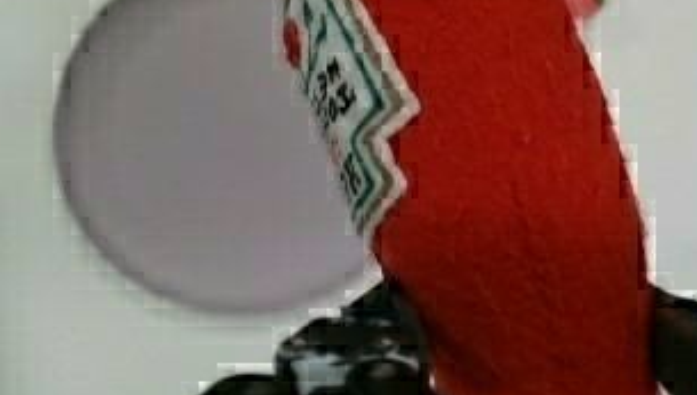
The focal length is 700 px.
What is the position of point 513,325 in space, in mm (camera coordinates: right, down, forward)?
(32, 25, 137)

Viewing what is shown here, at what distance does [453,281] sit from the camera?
0.454 feet

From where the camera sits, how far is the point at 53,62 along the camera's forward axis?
467mm

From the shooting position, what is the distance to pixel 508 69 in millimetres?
136

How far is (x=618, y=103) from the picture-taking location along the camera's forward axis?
0.436m

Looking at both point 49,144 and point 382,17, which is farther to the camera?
point 49,144

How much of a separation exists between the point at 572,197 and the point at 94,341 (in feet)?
1.422

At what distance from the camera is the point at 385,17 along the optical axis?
14.0 centimetres

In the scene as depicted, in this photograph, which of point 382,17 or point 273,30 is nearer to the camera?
point 382,17

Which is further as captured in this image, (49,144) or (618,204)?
(49,144)

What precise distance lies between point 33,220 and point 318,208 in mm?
193

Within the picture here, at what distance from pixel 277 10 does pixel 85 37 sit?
123 millimetres

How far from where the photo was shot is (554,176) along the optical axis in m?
0.135

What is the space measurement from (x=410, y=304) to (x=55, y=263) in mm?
412

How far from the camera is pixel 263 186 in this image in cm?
46.2

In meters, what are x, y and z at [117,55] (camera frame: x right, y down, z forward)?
(-0.145, -0.090, 0.451)

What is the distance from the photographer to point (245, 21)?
0.442 metres

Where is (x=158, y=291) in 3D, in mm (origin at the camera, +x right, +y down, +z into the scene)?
(-127, 63, 485)

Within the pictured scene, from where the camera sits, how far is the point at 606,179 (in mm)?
138

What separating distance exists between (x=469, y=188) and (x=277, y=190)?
1.096 ft
